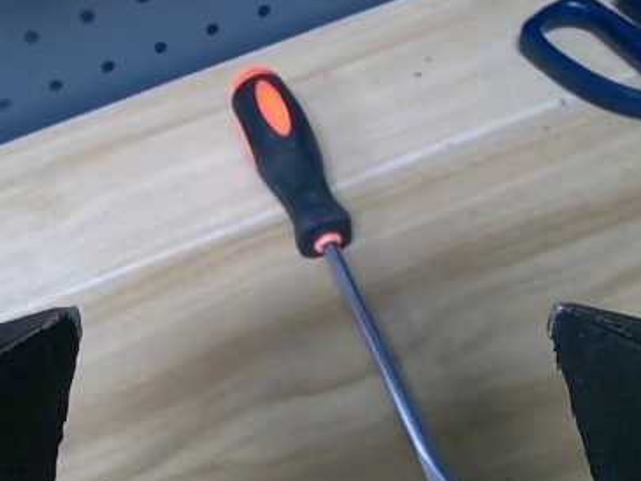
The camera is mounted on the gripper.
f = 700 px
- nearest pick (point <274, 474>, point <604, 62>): point <274, 474>
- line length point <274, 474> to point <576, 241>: 4.8 inches
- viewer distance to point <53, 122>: 12.3 inches
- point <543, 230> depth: 9.2 inches
